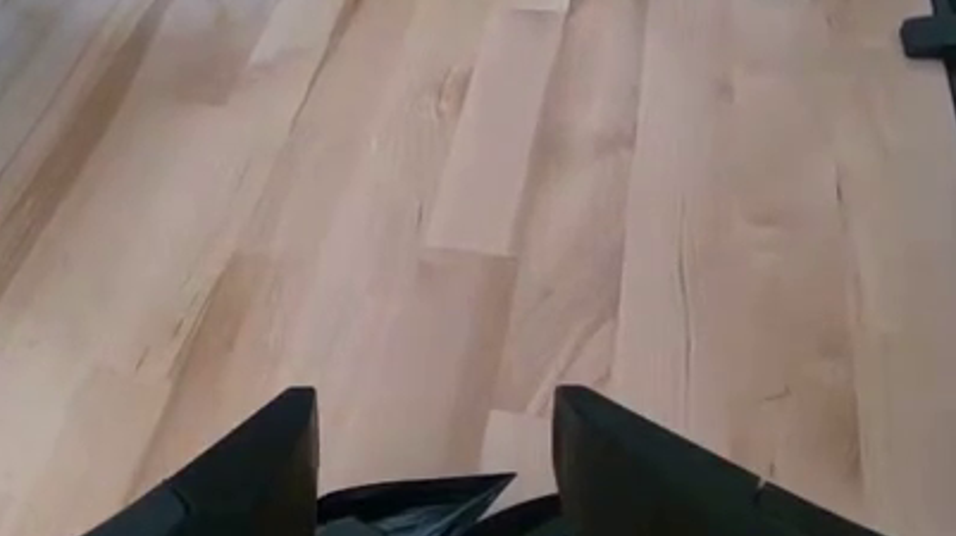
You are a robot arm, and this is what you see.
1. which direction should the robot hand go, and how much, to face the glossy black teardrop plate at (389, 522) straight on
(Unit: inches) Just the number. Use signs: + is right and up.
[-0.1, -4.9]
2. how far do the fingers have to go forward to get to the glossy black teardrop plate at (389, 522)
(Unit: inches) Just the number.
5.7
